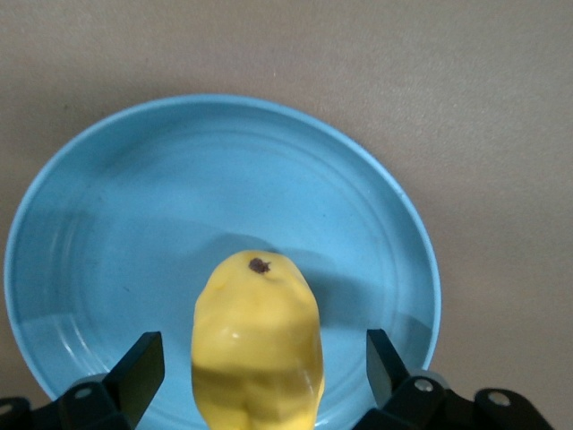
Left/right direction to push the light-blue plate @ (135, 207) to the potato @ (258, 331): right.
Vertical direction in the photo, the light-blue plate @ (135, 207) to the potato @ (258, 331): down.
